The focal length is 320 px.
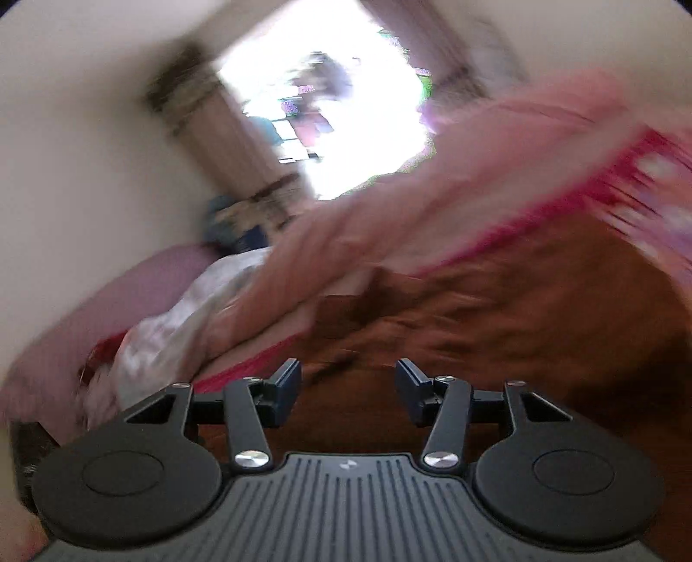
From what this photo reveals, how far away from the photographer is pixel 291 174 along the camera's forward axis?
2.334 meters

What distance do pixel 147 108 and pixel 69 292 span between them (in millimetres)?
1992

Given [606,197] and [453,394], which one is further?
[606,197]

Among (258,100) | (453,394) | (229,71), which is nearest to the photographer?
(453,394)

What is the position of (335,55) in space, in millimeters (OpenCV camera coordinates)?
(-101, -2136, 2376)

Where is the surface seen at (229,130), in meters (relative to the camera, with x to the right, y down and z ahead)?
(-0.938, -1.285, 2.253)

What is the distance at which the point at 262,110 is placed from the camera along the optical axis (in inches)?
108.69

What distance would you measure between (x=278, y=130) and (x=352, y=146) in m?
0.747

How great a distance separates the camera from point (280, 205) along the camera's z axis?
2371 mm

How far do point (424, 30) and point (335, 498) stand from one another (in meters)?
2.661

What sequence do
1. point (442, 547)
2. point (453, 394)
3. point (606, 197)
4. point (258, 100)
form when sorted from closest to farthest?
1. point (442, 547)
2. point (453, 394)
3. point (606, 197)
4. point (258, 100)

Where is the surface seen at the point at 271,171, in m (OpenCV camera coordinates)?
(-0.574, -0.912, 2.326)

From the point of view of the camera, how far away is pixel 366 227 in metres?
0.802

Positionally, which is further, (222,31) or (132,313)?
(222,31)

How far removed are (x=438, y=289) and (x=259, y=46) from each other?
9.896ft

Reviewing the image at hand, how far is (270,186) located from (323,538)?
99.75 inches

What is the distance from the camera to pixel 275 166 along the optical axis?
91.22 inches

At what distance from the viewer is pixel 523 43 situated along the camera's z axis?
4.369 ft

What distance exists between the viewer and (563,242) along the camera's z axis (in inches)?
10.04

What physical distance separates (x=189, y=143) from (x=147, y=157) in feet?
1.328

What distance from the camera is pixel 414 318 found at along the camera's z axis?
35.5cm

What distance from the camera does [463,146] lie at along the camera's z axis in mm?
722

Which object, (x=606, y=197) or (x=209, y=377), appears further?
(x=209, y=377)
